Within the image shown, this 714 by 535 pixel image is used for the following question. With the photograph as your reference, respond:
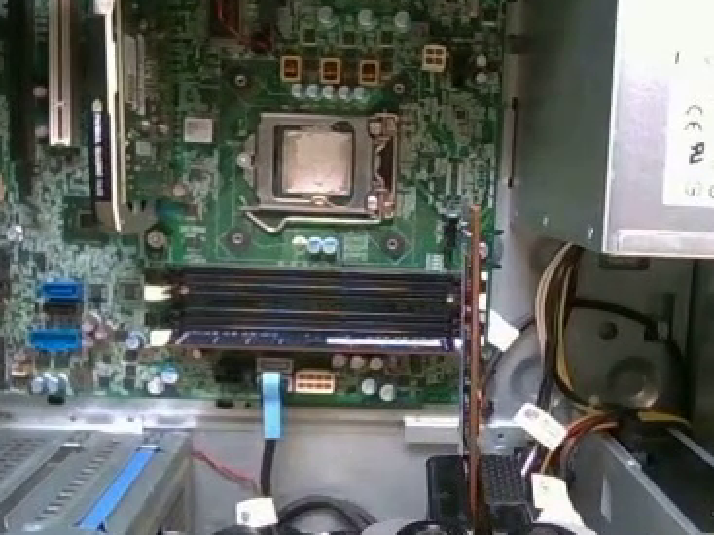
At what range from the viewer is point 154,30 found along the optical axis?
335mm

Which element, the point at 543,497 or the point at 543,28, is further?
the point at 543,28

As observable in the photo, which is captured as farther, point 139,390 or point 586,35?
point 139,390

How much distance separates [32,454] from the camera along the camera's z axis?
0.363 meters

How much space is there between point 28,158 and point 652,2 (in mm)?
284

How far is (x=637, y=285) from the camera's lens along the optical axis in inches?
15.31

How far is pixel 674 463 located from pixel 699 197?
0.132m

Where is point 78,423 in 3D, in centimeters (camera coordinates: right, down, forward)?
(-14.0, 7.9, 39.8)

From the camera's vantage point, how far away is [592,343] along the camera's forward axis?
39.2 cm

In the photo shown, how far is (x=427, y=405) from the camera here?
397mm

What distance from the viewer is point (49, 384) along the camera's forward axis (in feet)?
1.250

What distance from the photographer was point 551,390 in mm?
388

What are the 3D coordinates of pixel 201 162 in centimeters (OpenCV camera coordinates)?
(-7.4, -5.0, 37.5)

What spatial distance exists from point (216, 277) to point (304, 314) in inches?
1.79

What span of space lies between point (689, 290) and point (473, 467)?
269 millimetres

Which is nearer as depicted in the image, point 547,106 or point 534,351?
point 547,106

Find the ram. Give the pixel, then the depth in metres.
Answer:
(351, 341), 0.363 metres

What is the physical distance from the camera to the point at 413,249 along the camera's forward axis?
1.242ft
